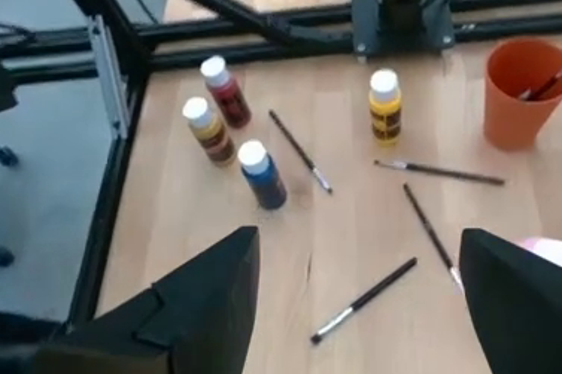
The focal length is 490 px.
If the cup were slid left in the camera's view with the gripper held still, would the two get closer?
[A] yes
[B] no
A
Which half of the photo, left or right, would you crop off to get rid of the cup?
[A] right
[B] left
A
